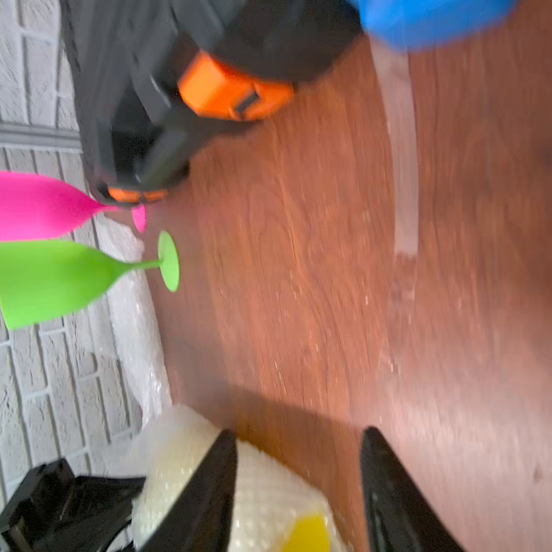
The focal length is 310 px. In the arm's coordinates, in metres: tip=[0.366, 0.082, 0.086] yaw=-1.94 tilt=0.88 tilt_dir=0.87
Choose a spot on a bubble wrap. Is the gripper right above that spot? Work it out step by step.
Bubble wrap: pixel (274, 499)
Spot straight below the gripper: (429, 364)
Gap right in the image ≈ -0.082 m
Gap up in the image ≈ -0.113 m
Image right, in the arm's axes = (cos(yaw), sin(yaw)) = (cos(-1.94), sin(-1.94)) = (-0.361, -0.933)
Image up, in the arm's axes = (-sin(yaw), cos(yaw)) = (0.933, -0.361)
Move = gap right × image right + gap up × image up = -0.082 × (-0.361, -0.933) + (-0.113) × (0.933, -0.361) = (-0.076, 0.117) m
Goal = tip + move = (0.366, 0.082) + (-0.076, 0.117) = (0.290, 0.199) m
Distance to move = √((-0.076)² + 0.117²) = 0.140 m
Lined up (within 0.02 m)? 0.140 ≥ 0.02, so no
